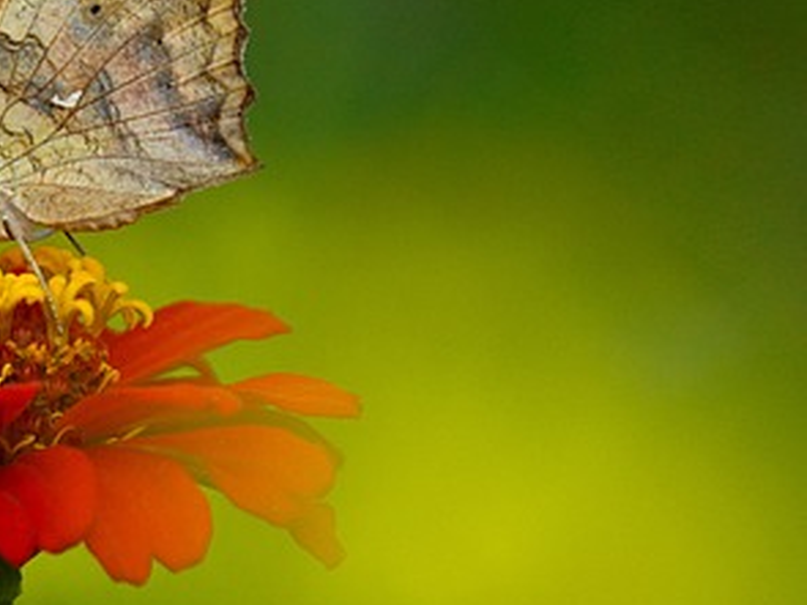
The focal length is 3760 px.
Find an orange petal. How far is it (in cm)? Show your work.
Pixel: (187, 335)
Opposite edges: (110, 357), (274, 316)
Size in pixels = √((274 - 110)² + (357 - 316)²) = 169 px
True size ≈ 1.1 cm
Depth = focal length × true size / size in pixels = 3760 × 1.1 / 169 = 24.5 cm
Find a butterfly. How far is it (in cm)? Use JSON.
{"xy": [20, 34], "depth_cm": 25.3}
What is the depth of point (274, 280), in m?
0.318
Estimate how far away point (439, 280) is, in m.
0.313
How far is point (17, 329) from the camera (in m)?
0.248
